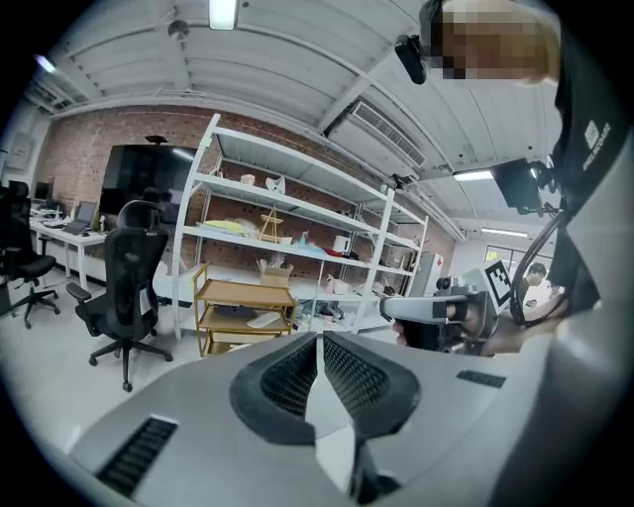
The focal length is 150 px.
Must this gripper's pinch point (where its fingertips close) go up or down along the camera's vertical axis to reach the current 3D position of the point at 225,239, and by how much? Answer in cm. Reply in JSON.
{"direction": "up", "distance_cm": 17.3}

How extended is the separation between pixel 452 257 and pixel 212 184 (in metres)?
6.111

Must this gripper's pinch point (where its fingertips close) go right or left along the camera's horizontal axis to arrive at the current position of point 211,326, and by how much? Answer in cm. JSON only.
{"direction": "left", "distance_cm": 70.5}

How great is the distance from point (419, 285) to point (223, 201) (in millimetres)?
3410

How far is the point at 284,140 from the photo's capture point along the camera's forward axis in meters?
1.619

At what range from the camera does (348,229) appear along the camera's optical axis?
2.132 m

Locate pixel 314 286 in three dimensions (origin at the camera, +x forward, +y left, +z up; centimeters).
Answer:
(176.4, 5.6, -38.4)

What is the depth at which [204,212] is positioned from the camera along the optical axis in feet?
4.462

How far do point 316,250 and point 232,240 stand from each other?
0.738 meters

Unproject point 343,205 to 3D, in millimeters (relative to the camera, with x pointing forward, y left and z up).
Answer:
(2086, -347, 714)

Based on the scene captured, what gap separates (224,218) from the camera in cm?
150.1

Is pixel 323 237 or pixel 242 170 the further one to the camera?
pixel 323 237

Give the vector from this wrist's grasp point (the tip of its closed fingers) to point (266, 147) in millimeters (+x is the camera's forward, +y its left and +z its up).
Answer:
(935, 440, 947)

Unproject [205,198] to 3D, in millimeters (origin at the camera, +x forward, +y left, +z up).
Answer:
(1352, 1245, 617)

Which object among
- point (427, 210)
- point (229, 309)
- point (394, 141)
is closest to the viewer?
point (229, 309)

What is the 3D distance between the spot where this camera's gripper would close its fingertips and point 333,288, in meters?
1.537

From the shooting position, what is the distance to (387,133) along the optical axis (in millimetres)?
1380

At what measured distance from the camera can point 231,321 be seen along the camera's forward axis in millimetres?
919

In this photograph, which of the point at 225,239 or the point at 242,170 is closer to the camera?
the point at 225,239

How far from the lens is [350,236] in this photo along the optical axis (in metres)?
2.196

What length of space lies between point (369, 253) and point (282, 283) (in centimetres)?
165.9

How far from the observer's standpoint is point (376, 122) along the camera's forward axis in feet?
4.174

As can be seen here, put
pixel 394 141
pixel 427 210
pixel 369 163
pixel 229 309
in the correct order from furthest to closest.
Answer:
pixel 427 210 → pixel 369 163 → pixel 394 141 → pixel 229 309

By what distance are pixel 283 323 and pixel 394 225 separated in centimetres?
248.6

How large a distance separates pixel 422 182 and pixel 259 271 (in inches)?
116.89

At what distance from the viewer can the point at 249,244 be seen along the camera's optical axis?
1.123 meters
